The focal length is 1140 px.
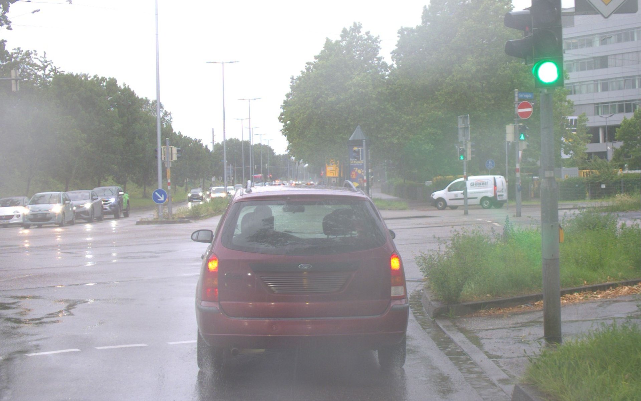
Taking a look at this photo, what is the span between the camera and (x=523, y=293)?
42.7ft

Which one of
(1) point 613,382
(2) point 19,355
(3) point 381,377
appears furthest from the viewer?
(2) point 19,355

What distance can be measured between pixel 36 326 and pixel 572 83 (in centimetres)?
604

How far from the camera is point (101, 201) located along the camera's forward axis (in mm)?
55231

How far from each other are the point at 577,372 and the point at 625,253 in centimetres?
915

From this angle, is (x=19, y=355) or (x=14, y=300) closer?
(x=19, y=355)

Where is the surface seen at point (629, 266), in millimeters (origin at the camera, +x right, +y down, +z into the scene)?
(3857, 865, 14171)

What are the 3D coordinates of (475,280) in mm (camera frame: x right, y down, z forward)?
(1729, 914, 12591)

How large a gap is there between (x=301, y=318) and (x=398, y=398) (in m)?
0.88

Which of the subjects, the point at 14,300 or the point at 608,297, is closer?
the point at 608,297

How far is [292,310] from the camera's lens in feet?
26.7

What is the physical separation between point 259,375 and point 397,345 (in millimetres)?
1006

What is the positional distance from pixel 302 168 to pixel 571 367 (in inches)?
91.6

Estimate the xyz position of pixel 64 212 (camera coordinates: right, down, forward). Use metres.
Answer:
(-10.67, 0.66, 48.06)

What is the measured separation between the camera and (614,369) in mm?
7178

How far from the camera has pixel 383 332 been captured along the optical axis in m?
8.17

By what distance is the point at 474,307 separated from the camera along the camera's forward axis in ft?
41.2

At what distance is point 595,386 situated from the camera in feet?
23.1

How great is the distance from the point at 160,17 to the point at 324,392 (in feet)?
123

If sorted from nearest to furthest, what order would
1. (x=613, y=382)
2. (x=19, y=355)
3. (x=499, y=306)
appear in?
(x=613, y=382) → (x=19, y=355) → (x=499, y=306)

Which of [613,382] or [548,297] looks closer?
[613,382]

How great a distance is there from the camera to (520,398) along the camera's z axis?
25.1 ft

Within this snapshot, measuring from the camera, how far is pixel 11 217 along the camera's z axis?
53.2 m
